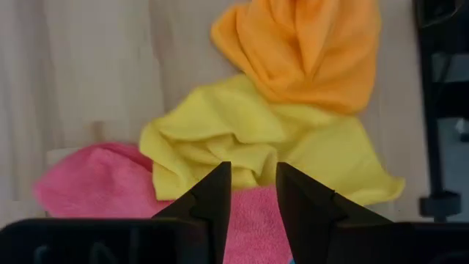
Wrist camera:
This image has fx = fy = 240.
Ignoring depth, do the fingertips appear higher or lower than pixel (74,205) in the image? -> Higher.
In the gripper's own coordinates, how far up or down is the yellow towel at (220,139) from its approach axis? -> Down by 3.9cm.
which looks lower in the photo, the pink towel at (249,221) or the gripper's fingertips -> The pink towel at (249,221).
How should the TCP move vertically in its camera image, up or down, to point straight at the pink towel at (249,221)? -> Down.
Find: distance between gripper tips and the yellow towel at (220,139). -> 15.4cm.
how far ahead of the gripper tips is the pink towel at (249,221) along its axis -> 8.5cm.
